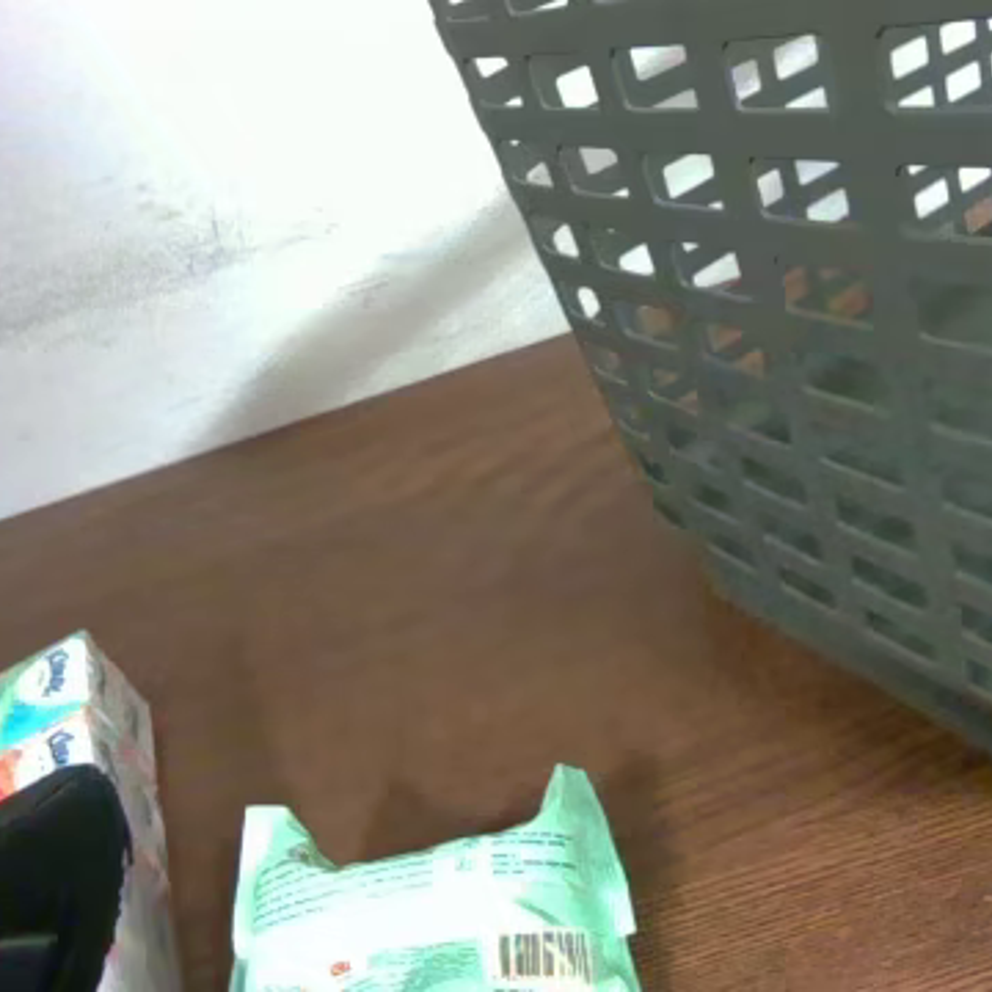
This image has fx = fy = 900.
The mint-green packet at pixel (428, 896) is located 6.3 inches from the end effector's fingertips.
